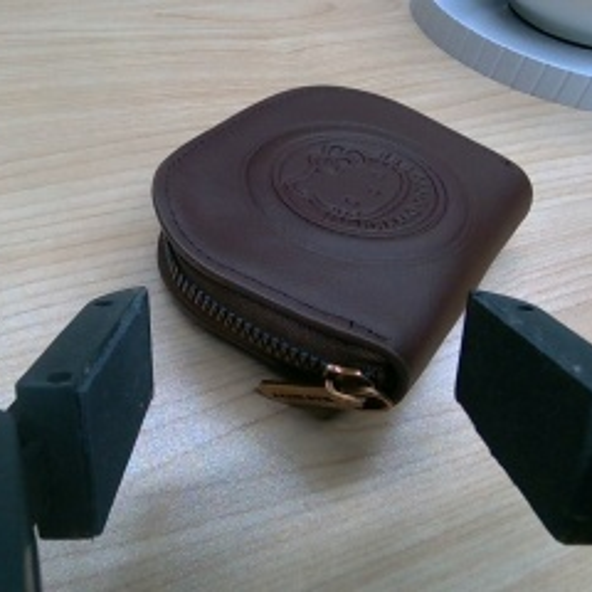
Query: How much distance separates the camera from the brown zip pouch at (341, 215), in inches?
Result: I'd say 5.4 in.
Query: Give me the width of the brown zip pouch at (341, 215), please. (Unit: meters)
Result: The brown zip pouch at (341, 215): about 0.083 m.
